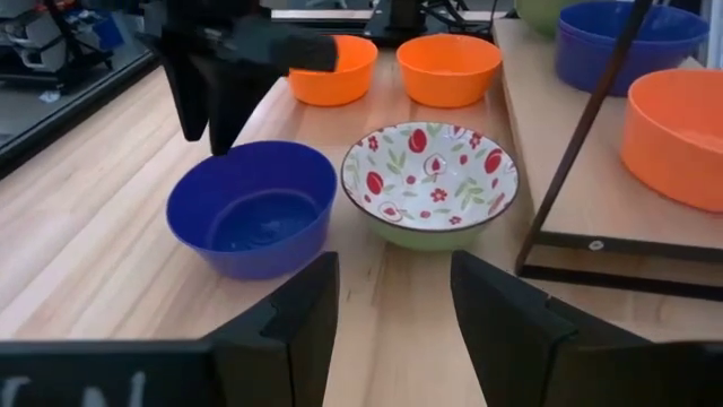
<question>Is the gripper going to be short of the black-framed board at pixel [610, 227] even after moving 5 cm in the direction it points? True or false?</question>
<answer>true</answer>
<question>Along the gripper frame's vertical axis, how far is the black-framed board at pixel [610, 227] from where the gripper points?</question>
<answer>3.1 cm down</answer>
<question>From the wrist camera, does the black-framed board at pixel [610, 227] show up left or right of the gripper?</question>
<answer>right</answer>
